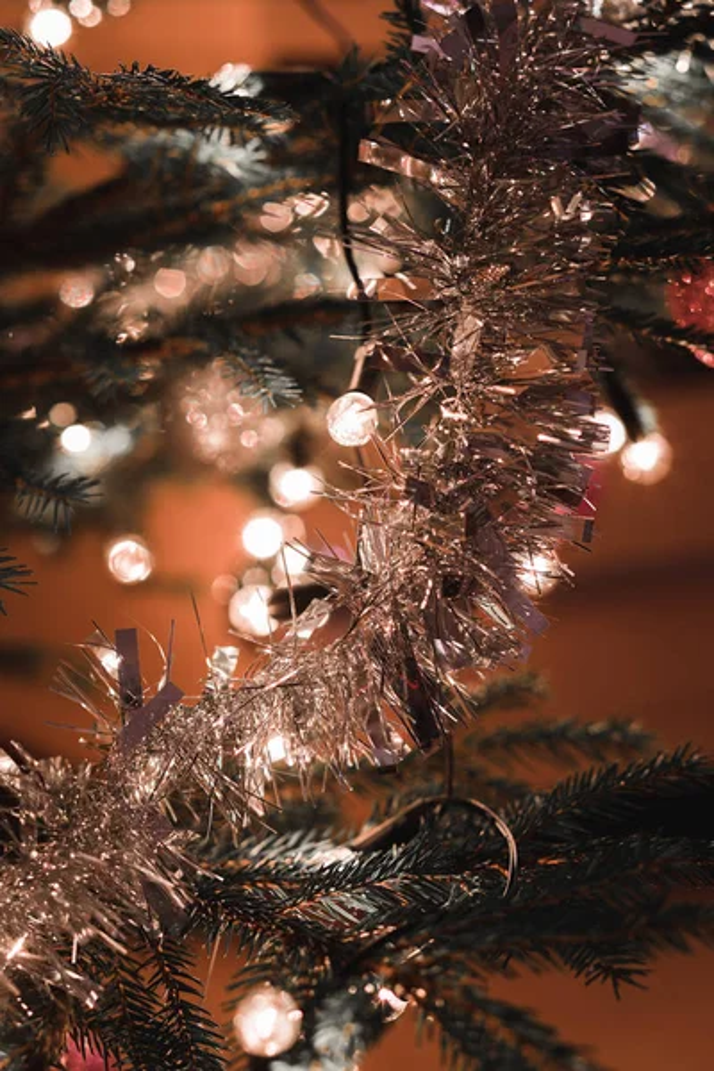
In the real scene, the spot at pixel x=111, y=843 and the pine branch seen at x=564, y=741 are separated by 17.6 cm, point to point.
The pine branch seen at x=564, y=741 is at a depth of 45.5 cm.
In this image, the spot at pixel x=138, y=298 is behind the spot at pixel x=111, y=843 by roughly 15.6 cm.
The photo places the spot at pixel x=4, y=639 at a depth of 52.6 cm.
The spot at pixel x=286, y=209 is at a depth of 48.3 cm.
